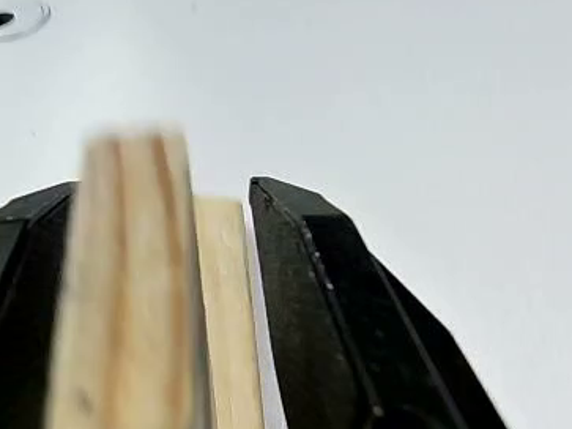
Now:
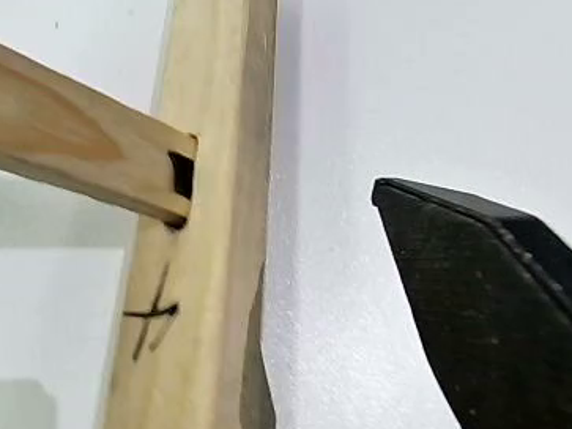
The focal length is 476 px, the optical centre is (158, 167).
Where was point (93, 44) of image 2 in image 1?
hidden
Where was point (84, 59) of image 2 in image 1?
hidden
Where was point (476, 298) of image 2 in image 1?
on the gripper
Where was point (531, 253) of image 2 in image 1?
on the gripper
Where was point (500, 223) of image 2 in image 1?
on the gripper
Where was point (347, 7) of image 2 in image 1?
hidden
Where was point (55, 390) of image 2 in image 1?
out of view
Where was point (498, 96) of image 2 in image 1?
[478, 339]
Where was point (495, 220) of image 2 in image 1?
on the gripper
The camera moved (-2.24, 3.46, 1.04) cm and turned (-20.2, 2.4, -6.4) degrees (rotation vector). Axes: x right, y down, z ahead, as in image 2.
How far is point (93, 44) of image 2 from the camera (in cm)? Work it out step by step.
Match in image 1: hidden, so can't triangulate
Depth by eye ~ 18.9 cm
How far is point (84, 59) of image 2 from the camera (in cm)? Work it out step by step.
Match in image 1: hidden, so can't triangulate
Depth by eye ~ 18.7 cm
